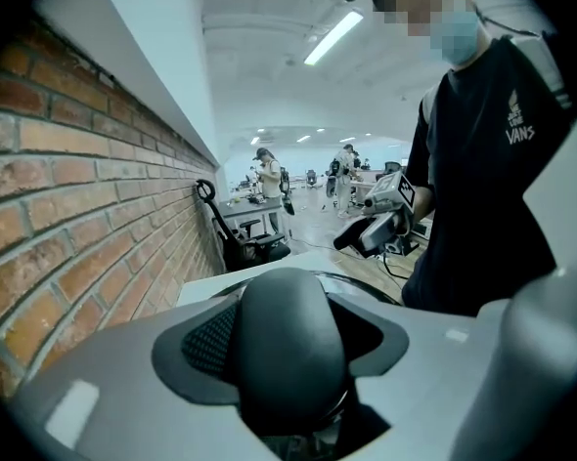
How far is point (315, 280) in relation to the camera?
0.11 metres

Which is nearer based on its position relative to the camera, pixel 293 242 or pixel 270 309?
pixel 270 309

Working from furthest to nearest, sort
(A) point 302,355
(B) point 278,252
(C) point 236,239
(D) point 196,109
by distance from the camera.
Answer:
(B) point 278,252 → (C) point 236,239 → (D) point 196,109 → (A) point 302,355

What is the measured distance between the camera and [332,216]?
350.4cm

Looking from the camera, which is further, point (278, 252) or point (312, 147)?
point (312, 147)

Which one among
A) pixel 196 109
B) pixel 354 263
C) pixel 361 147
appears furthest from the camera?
pixel 361 147

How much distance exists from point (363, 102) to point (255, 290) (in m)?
4.32

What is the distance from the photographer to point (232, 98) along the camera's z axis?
201.2cm

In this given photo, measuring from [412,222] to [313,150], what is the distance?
205.45 inches

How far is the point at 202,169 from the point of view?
138.2 centimetres

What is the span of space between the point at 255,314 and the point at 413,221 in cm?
30.4

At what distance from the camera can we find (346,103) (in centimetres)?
253.5

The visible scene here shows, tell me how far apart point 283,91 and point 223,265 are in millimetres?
3161

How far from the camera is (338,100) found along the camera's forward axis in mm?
2463

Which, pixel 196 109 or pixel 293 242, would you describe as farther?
pixel 293 242

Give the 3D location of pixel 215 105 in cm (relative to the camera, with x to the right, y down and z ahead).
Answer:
(-132.1, -229.2, 200.2)

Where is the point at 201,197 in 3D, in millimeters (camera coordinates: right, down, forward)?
(-646, -242, 982)

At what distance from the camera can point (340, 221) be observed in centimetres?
320.4

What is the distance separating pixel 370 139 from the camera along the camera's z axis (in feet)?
13.21

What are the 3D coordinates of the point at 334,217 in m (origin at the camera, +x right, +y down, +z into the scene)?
(1.106, -0.309, 3.422)

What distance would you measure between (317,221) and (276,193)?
4.589 feet

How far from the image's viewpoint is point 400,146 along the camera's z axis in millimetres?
3780

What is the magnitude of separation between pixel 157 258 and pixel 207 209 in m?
1.07
